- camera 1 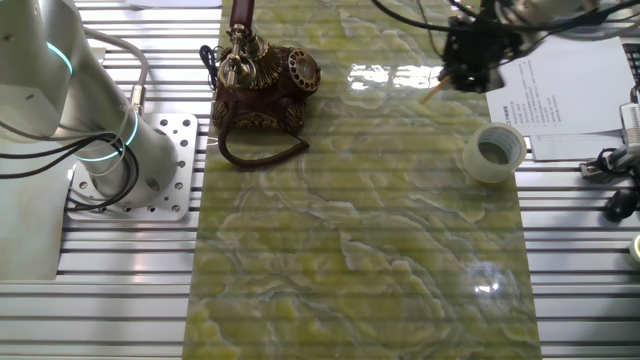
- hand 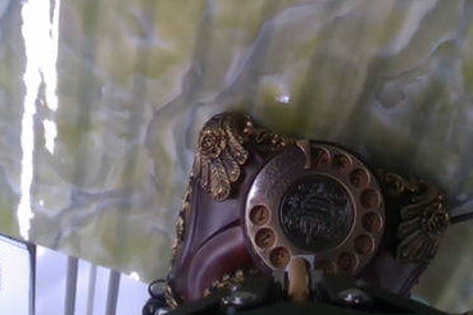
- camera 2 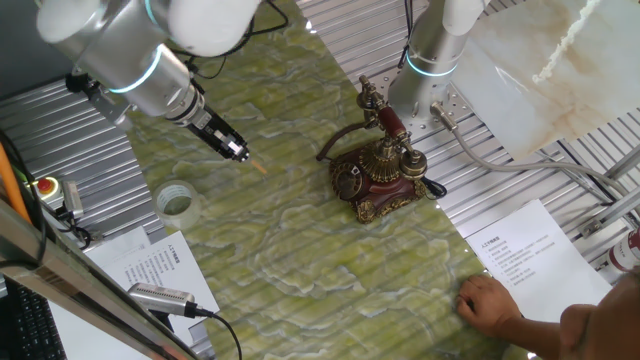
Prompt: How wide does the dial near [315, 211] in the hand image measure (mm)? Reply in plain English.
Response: Edge to edge, the dial near [315, 211] in the hand image spans 81mm.

